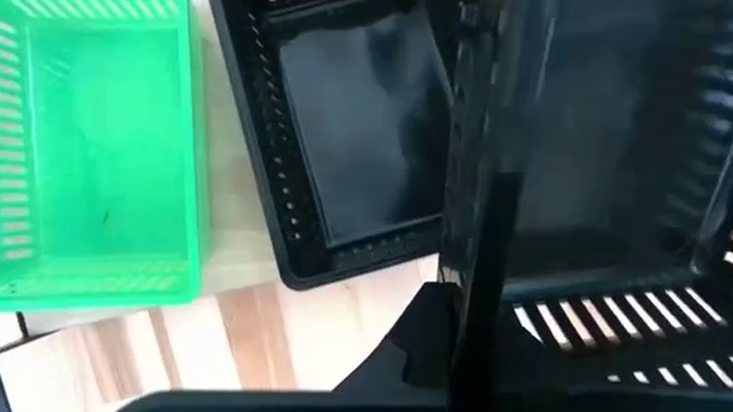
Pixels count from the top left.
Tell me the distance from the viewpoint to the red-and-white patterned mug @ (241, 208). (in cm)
red-and-white patterned mug not visible
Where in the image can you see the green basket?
(73, 138)
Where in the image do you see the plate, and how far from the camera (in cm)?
not found
